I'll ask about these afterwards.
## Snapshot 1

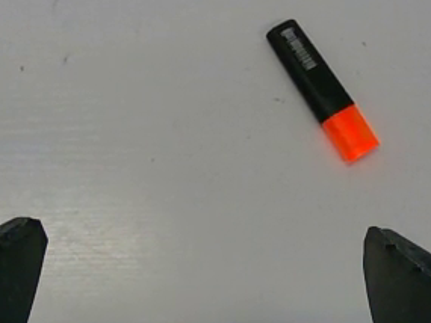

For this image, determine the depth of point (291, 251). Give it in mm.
377
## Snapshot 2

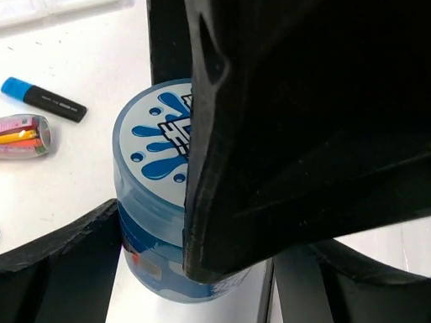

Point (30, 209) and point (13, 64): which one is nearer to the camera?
point (30, 209)
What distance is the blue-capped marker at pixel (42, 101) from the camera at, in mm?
403
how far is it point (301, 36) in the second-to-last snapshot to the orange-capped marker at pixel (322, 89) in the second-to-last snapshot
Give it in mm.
40
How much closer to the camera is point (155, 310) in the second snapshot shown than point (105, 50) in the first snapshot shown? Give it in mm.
72
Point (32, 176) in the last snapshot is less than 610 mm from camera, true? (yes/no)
yes
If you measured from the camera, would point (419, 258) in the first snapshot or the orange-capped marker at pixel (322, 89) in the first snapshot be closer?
point (419, 258) in the first snapshot
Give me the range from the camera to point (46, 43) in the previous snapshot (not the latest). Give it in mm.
385
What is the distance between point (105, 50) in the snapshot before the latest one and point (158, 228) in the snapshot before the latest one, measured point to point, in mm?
121
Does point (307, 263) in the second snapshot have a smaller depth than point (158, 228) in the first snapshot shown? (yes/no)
yes
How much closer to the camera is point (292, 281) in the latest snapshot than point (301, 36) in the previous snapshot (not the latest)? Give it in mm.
293
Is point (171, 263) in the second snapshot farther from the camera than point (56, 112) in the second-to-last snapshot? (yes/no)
no
